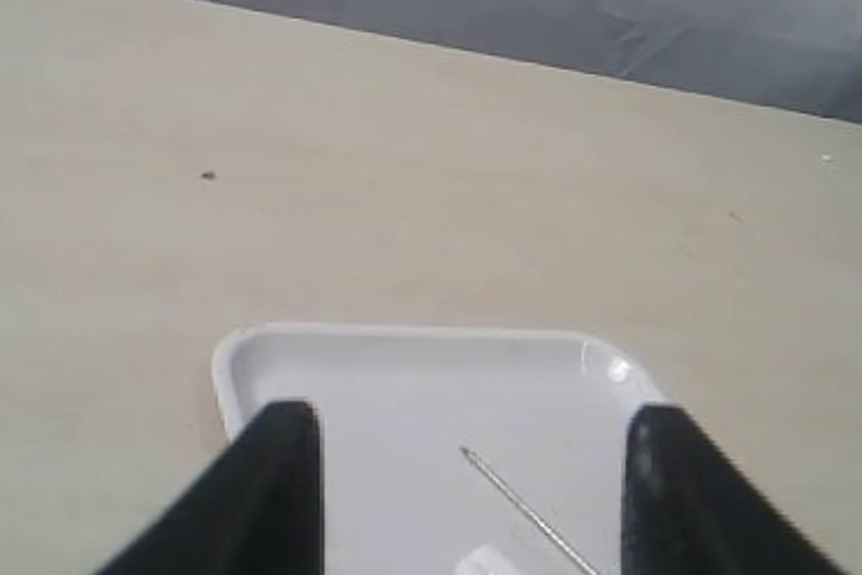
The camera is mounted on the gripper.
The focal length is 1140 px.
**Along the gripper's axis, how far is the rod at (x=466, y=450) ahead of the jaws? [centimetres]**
Approximately 25.7 cm.

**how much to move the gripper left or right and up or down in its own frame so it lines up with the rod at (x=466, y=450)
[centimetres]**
Left: 0.2 cm, down: 17.0 cm.

